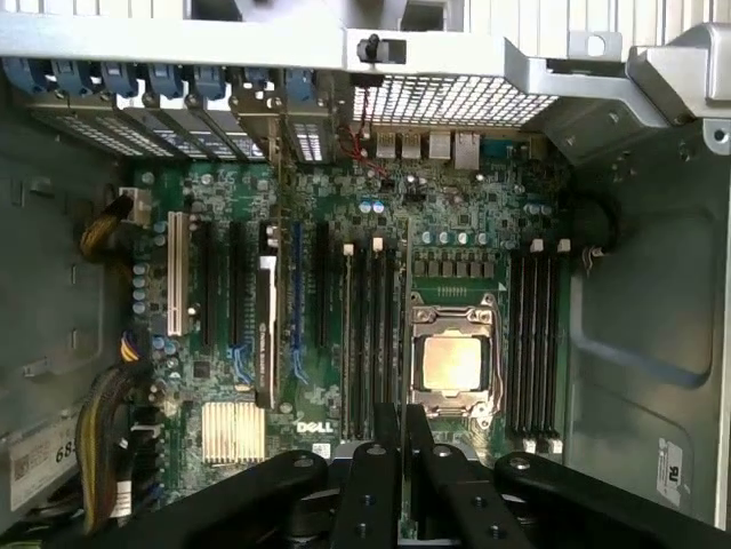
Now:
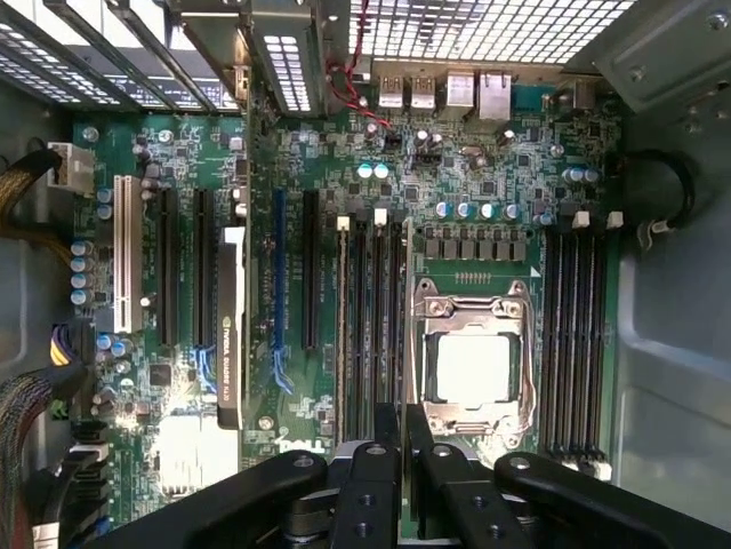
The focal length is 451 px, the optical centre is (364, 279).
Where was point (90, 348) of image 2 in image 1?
[148, 347]
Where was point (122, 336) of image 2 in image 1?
[172, 338]
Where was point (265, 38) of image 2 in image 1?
[294, 124]
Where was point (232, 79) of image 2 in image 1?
[266, 146]
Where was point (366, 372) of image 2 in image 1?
[366, 367]
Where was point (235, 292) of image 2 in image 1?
[269, 305]
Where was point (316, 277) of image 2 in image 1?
[327, 291]
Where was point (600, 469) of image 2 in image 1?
[553, 445]
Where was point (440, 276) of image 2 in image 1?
[425, 290]
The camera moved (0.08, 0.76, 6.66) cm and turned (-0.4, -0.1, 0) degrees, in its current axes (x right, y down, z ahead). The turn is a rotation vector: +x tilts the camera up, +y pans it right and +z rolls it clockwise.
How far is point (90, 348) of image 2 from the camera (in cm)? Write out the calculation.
Match in image 1: (148, 347)
Lens distortion: small
Corrected for the turn = (148, 347) rotated by (0.4, 0.1, 0) degrees = (149, 344)
Disparity in x = 149 - 90 = 59 px
Pixels from centre = 149 - 364 = -215 px
Depth = (focal length * move right - pixels from centre * move ahead) / disparity = (451 * 0.08 - (-215) * 6.66) / 59 = (36.08 - (-1431.9)) / 59 = 1467.98 / 59 = 24.9 cm
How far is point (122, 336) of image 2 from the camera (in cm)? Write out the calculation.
Match in image 1: (172, 338)
Lens distortion: small
Corrected for the turn = (172, 338) rotated by (0.4, 0.1, 0) degrees = (173, 335)
Disparity in x = 173 - 122 = 51 px
Pixels from centre = 173 - 364 = -191 px
Depth = (focal length * move right - pixels from centre * move ahead) / disparity = (451 * 0.08 - (-191) * 6.66) / 51 = (36.08 - (-1272.06)) / 51 = 1308.14 / 51 = 25.6 cm
